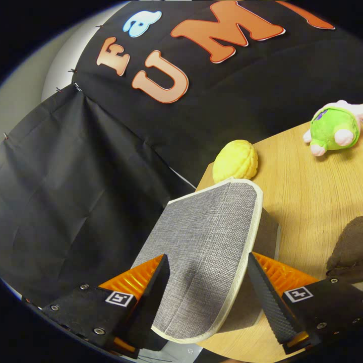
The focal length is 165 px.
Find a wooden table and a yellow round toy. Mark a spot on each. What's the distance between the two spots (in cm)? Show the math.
Wooden table: at (308, 191), depth ≈ 32.3 cm
Yellow round toy: at (236, 159), depth ≈ 47.4 cm
Difference in the image plane ≈ 17.7 cm
Depth difference = 47.4 - 32.3 = 15.1 cm
Straight-line distance = √(difference in the image plane² + depth difference²) = √(17.7² + 15.1²) = 23.3 cm
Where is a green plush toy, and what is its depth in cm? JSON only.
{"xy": [333, 129], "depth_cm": 24.6}
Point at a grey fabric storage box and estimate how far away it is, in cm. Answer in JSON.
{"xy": [270, 236], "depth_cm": 26.5}
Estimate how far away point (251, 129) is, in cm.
68.4
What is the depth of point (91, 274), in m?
0.648
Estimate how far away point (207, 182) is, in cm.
68.7
